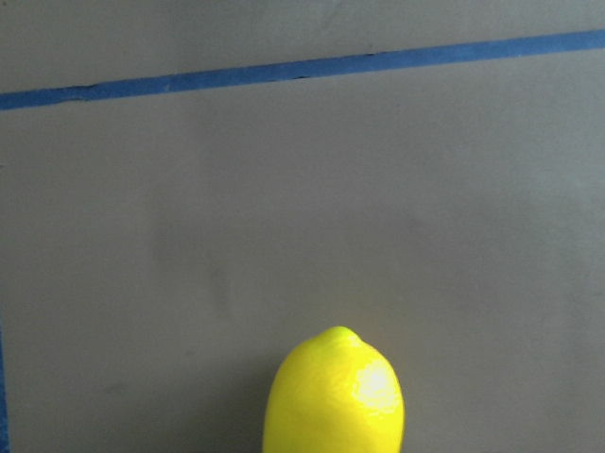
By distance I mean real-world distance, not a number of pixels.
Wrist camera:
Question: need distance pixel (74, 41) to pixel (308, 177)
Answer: About 15.9 cm.

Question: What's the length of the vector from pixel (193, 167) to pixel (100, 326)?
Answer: My estimate is 10.7 cm.

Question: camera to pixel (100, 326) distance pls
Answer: I'd say 25.3 cm.

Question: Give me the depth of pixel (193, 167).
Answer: 25.1 cm.

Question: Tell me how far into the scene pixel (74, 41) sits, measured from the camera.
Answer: 25.5 cm, roughly.

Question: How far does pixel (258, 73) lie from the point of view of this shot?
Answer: It's 25.0 cm away.

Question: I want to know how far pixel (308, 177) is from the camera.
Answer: Around 24.8 cm.

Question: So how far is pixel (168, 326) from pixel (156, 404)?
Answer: The distance is about 4.6 cm.

